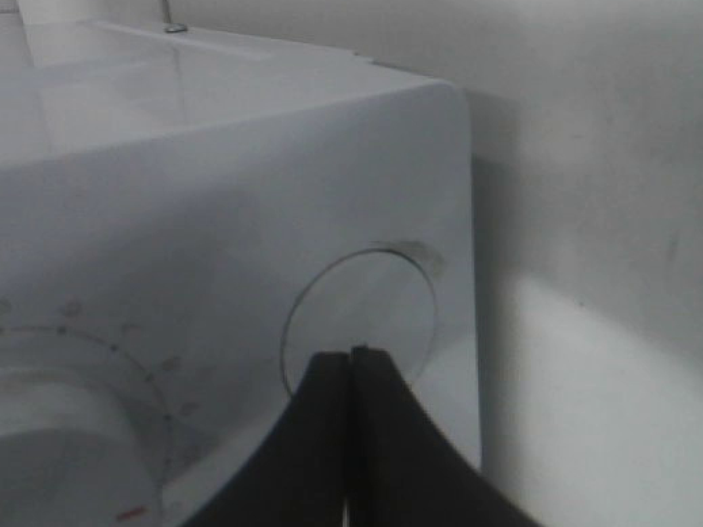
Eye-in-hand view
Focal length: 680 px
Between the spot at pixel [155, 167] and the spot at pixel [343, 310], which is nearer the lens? the spot at pixel [155, 167]
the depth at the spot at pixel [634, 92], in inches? 4.5 inches
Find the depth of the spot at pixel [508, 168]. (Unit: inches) 5.8 inches
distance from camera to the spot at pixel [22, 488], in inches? 3.5 inches
